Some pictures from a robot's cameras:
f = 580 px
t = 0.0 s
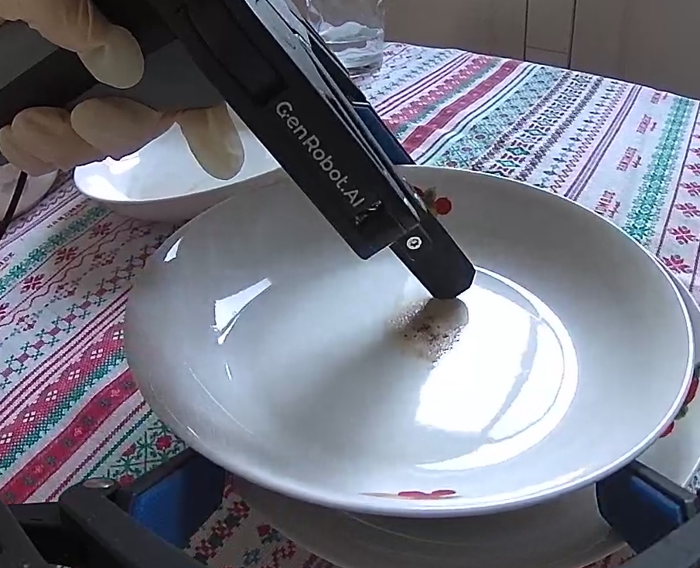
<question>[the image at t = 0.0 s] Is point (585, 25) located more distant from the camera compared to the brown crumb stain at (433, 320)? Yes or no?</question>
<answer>Yes</answer>
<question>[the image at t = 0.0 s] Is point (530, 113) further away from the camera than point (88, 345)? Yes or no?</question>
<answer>Yes</answer>
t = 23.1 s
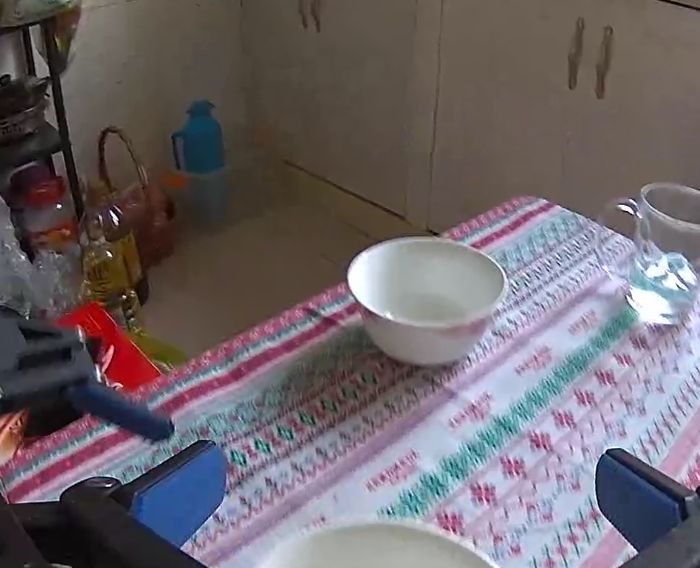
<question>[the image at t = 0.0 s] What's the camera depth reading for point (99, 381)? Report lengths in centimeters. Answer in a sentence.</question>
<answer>It's 23.3 cm away.</answer>
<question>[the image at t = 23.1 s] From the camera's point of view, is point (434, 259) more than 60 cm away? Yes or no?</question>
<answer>No</answer>
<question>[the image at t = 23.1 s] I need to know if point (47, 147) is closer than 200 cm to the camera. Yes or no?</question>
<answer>Yes</answer>
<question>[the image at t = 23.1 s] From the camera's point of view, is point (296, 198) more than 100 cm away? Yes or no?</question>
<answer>Yes</answer>
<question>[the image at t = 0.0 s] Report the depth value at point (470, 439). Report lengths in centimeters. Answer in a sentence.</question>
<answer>I'd say 14.2 cm.</answer>
